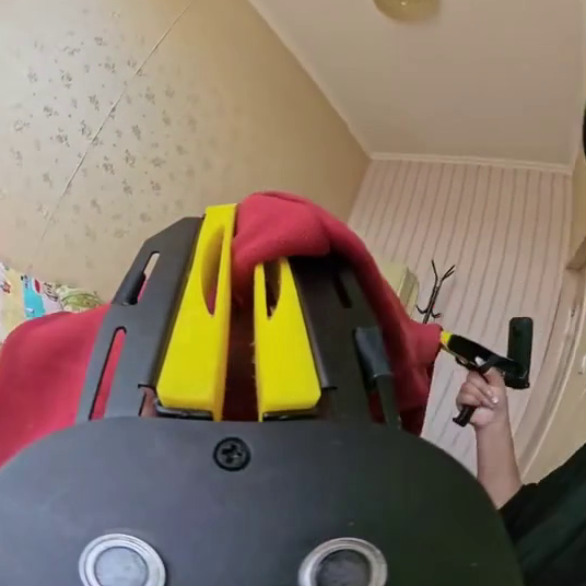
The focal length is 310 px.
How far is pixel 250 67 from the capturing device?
189.9cm

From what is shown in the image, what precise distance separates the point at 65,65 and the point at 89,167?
62.1 centimetres

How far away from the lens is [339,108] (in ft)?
9.054

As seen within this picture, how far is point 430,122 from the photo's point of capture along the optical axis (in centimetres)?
249.4

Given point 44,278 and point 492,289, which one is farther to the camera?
point 492,289

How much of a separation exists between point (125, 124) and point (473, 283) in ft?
10.024

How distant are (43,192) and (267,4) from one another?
211.0cm

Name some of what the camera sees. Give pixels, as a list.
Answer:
- red long sleeve (36, 378)

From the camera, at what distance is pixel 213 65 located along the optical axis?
1.686 metres

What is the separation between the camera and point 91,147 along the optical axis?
1358 mm

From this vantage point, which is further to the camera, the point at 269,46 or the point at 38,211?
the point at 269,46

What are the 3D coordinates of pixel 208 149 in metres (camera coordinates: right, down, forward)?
(-0.583, -0.988, 1.929)

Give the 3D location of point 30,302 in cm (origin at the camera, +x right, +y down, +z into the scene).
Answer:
(-122.0, 12.0, 113.6)

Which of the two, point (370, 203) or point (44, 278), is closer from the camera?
point (44, 278)

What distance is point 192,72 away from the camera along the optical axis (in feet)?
5.267

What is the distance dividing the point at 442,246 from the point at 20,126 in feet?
11.319

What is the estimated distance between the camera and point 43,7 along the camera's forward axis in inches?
29.94

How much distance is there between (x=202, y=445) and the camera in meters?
0.055
